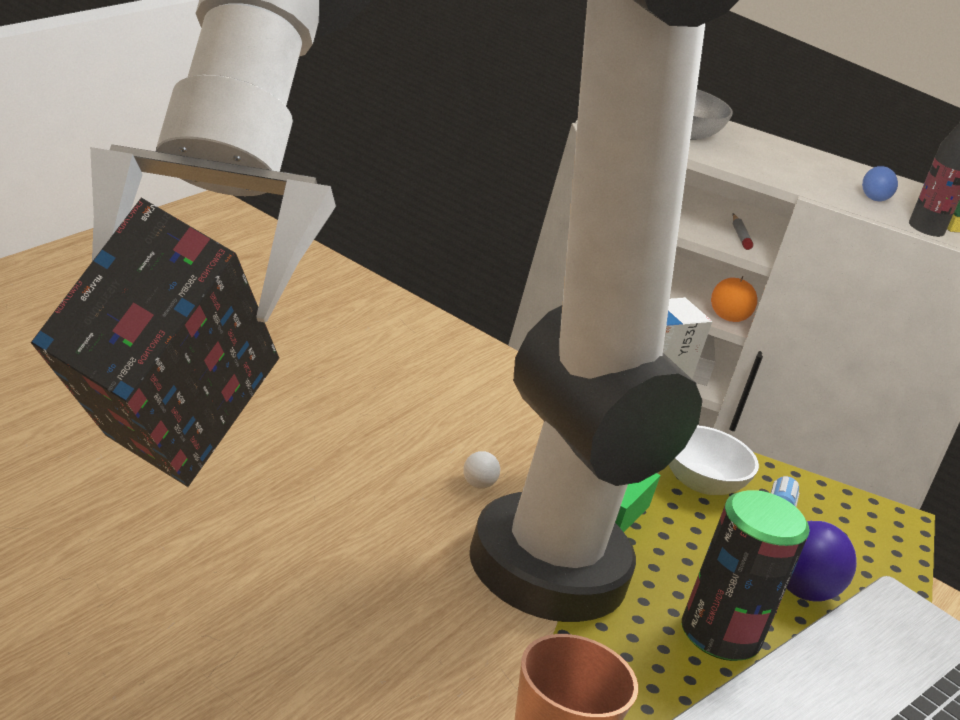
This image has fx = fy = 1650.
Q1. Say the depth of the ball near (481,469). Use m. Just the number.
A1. 1.38

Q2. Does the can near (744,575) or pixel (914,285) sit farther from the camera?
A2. pixel (914,285)

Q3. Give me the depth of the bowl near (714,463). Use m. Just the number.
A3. 1.52

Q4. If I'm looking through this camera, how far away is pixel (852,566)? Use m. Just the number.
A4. 1.35

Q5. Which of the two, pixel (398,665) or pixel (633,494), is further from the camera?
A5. pixel (633,494)

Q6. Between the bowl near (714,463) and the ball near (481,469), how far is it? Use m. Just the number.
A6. 0.25

